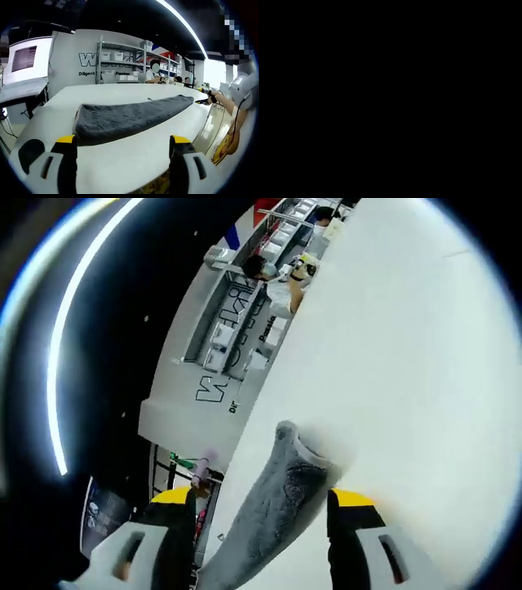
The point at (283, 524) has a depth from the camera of 15 cm.
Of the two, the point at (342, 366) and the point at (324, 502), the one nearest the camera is the point at (324, 502).
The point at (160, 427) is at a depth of 266 cm.
